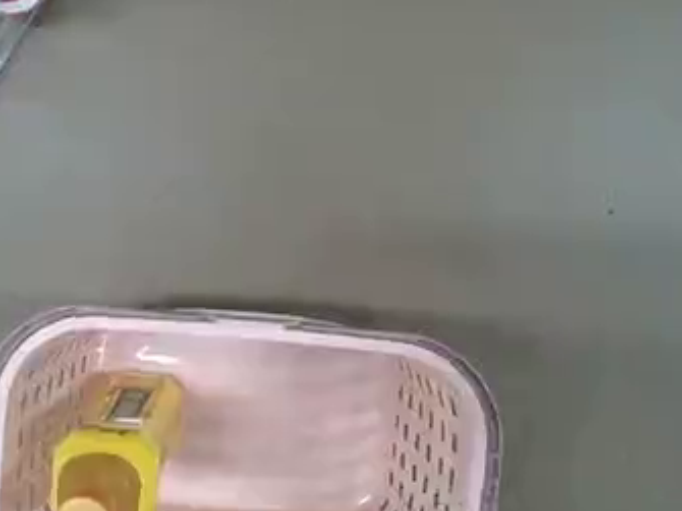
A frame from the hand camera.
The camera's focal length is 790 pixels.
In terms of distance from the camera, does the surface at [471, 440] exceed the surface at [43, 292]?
No
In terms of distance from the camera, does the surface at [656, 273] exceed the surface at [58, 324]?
Yes
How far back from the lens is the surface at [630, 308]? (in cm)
About 64.7cm
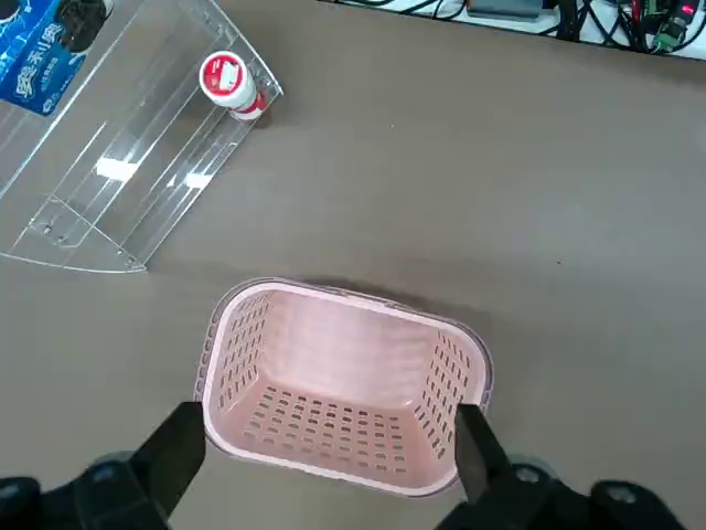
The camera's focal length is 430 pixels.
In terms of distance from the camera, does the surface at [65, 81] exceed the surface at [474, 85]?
No
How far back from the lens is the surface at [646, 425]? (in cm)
About 62.9cm
